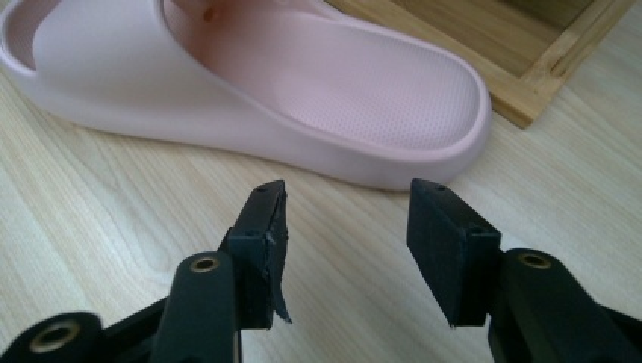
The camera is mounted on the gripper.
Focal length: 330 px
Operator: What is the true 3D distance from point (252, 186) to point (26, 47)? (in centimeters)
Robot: Close to 13.7 centimetres.
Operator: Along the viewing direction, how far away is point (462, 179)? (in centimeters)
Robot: Roughly 17.3 centimetres from the viewpoint.
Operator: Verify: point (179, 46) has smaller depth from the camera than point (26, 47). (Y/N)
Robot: Y.
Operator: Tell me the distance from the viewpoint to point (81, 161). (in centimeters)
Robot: About 18.1 centimetres.
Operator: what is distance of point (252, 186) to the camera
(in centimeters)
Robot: 17.3 centimetres, roughly.
